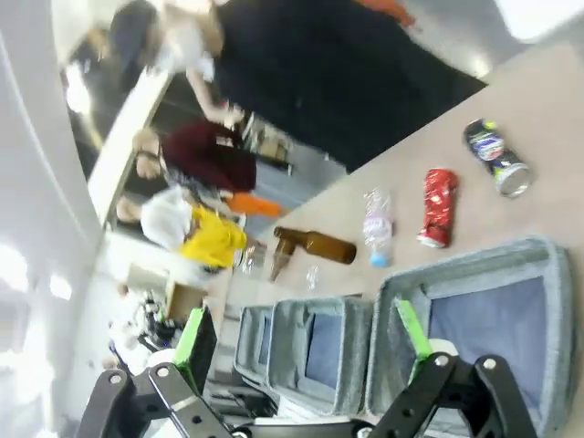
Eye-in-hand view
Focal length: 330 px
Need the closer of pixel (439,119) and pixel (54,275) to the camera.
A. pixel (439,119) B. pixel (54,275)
A

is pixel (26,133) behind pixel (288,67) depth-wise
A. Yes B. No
A

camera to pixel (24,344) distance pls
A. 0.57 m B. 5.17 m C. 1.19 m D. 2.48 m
D

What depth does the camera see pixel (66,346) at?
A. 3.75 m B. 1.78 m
A

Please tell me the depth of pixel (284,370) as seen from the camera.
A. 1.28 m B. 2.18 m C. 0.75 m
C

